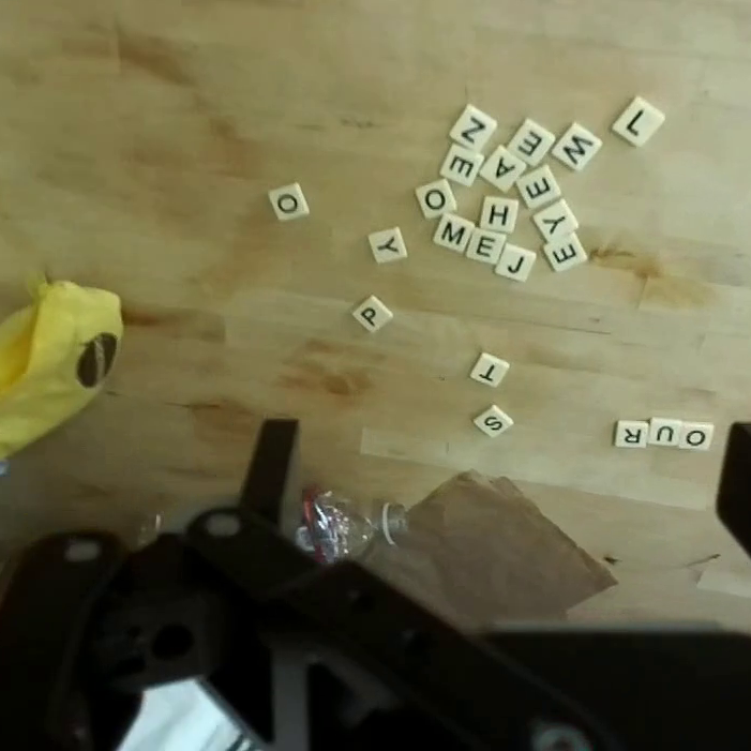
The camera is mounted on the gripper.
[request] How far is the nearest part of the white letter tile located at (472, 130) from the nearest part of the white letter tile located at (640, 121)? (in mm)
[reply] 58 mm
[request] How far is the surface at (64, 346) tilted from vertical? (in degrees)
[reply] 33 deg
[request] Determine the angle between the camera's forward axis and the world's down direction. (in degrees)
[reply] 34 deg
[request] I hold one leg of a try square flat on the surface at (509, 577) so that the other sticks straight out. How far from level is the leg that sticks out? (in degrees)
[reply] 69 deg
